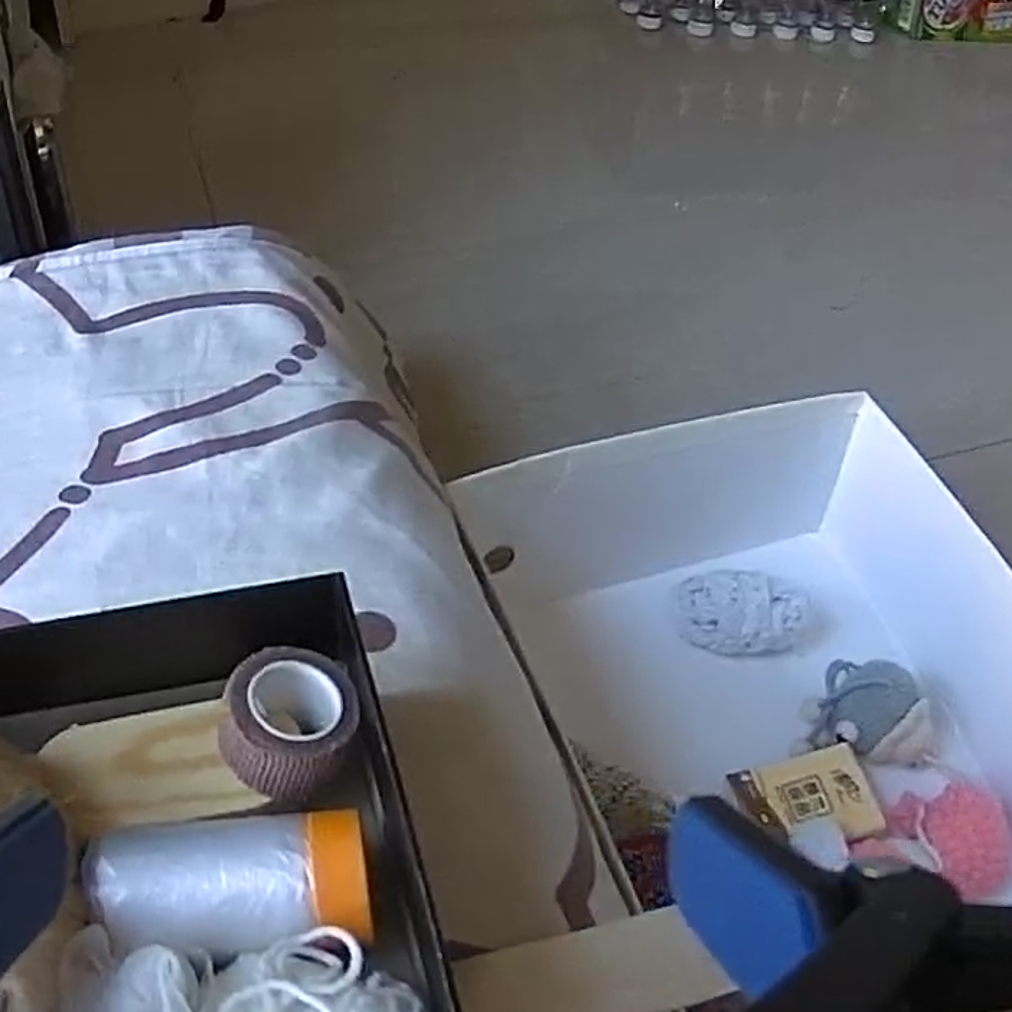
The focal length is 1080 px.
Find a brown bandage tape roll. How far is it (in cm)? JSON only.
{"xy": [287, 727], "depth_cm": 34.4}
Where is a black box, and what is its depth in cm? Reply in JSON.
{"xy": [32, 681], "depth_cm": 34.2}
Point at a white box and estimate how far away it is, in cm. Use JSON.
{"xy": [808, 492], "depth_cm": 62.0}
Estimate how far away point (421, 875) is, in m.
0.264
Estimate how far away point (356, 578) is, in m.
0.427
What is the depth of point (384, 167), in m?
0.994
